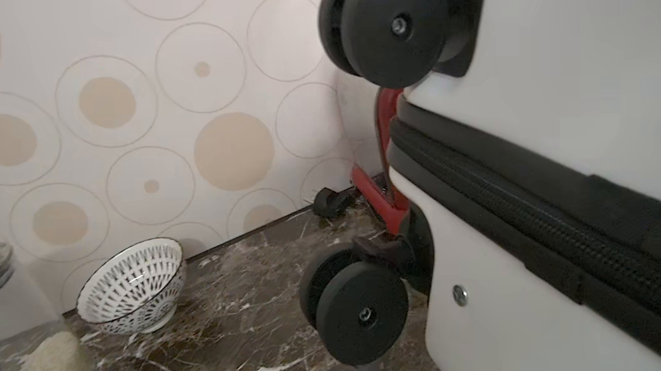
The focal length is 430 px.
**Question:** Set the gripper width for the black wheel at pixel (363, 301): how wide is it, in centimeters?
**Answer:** 5.5 centimeters

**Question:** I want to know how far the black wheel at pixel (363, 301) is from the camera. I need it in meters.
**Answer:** 0.242 meters

